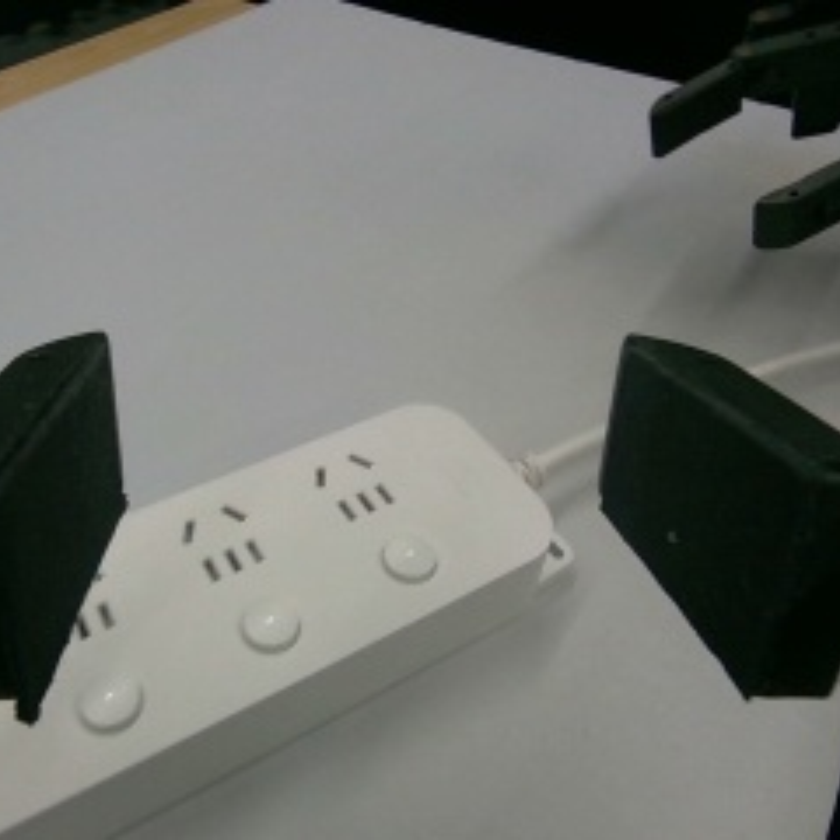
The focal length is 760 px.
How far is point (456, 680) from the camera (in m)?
0.21
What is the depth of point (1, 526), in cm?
7.4
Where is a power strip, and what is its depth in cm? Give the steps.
Pixel: (309, 575)
Edges: (163, 503), (289, 737)
Span in pixels = sqrt((289 - 163)^2 + (737 - 503)^2) = 266 px
Physical span: about 7.2 cm
Depth = focal length * physical span / span in pixels = 760 * 7.2 / 266 = 20.6 cm
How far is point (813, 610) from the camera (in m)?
0.08
